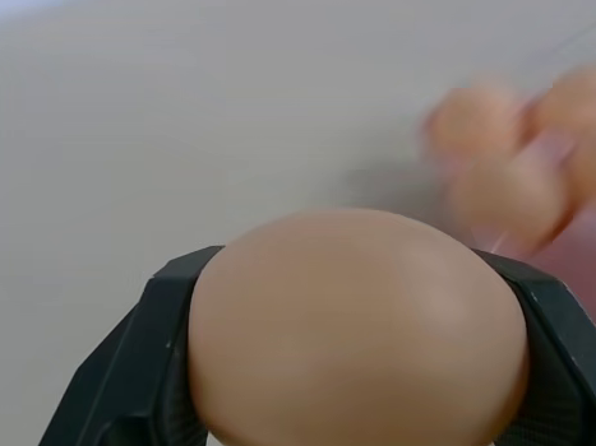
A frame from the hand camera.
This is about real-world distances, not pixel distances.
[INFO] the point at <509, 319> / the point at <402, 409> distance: 0.021 meters
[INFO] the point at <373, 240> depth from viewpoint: 0.073 meters
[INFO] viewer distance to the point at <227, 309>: 0.069 meters
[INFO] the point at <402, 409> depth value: 0.060 meters
